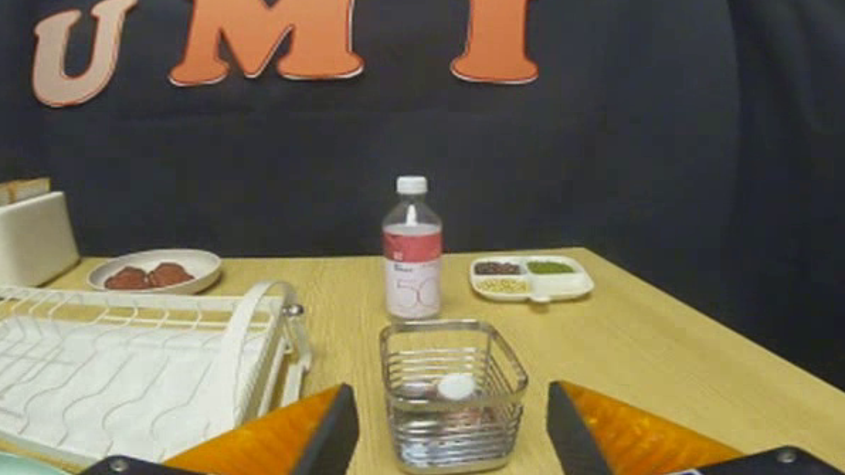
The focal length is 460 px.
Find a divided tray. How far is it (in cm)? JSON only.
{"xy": [530, 275], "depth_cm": 60.0}
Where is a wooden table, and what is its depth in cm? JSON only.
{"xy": [723, 384], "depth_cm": 32.7}
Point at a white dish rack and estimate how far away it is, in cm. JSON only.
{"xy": [78, 367], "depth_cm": 31.4}
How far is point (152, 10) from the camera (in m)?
0.624
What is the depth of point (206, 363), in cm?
35.5
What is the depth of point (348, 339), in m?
0.442
